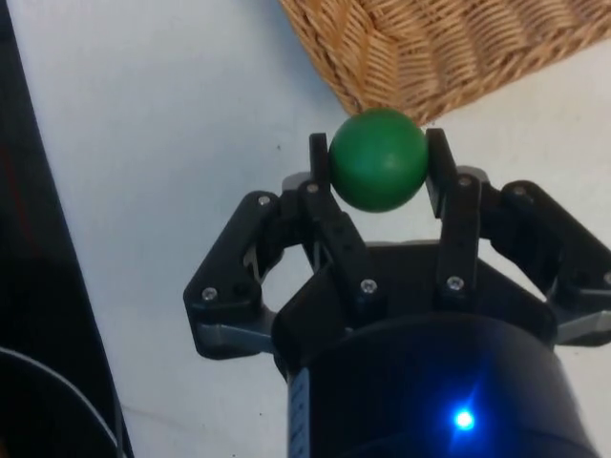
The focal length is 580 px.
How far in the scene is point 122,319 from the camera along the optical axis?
0.563 metres

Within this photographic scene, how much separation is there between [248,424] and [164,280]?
0.694 ft

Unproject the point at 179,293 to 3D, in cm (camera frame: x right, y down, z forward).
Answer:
(-11.9, 5.0, 53.7)

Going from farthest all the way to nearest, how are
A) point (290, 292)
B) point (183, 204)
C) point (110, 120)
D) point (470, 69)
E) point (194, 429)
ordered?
point (194, 429), point (290, 292), point (183, 204), point (110, 120), point (470, 69)

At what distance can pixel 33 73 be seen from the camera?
423mm

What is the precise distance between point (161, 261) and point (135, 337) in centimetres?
10.6

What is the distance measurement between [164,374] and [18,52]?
0.337 metres

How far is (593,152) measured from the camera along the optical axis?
42.2 cm

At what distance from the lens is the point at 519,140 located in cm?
42.1

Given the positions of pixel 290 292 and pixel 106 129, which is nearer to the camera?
pixel 106 129

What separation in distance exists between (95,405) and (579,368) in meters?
0.507

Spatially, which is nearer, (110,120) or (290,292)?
(110,120)

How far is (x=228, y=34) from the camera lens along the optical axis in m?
0.394

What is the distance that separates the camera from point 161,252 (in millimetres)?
510

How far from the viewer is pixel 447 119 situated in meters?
0.416

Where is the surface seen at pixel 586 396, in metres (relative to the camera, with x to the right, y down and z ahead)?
(0.272, 0.153, 0.570)

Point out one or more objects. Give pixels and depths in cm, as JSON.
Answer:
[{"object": "basket", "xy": [421, 47], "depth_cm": 36.5}]

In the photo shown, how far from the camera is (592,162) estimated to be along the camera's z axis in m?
0.427
